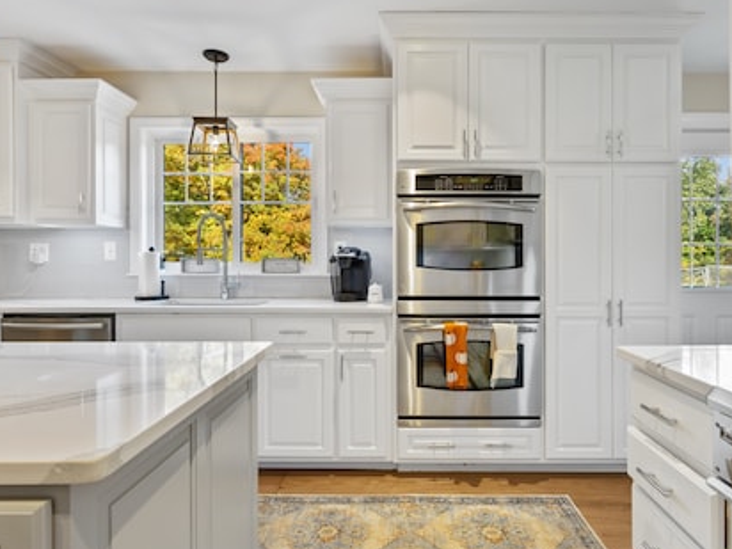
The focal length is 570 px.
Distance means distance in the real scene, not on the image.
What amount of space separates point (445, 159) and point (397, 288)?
775 mm

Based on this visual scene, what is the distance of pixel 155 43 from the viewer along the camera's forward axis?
3623mm

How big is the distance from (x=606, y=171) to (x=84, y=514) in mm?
3125

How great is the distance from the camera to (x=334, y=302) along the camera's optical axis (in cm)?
342

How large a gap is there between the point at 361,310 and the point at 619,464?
1.72 meters

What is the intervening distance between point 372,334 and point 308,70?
78.0 inches

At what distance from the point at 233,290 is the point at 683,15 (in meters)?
3.15

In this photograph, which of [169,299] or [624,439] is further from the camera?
[169,299]

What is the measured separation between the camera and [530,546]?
232 cm

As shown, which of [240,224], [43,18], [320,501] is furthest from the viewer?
[240,224]

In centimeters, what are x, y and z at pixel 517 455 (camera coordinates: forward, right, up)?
(315, 86, -102)

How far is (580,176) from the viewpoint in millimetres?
3203

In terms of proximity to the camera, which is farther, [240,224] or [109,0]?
[240,224]

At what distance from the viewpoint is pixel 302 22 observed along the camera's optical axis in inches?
131

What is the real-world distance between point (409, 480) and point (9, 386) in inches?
91.5

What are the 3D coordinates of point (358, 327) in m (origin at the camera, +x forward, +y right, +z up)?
(3.20, -0.04, -0.30)

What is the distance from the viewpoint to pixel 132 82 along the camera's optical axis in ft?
13.4

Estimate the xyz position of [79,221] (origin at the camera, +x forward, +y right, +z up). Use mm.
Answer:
(3628, -1795, 328)

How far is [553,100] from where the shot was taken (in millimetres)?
3217

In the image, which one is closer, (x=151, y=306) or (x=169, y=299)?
(x=151, y=306)

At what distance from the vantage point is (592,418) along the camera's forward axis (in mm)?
3155

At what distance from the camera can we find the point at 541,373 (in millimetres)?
3164

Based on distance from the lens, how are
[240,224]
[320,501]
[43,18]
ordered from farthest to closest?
[240,224] → [43,18] → [320,501]
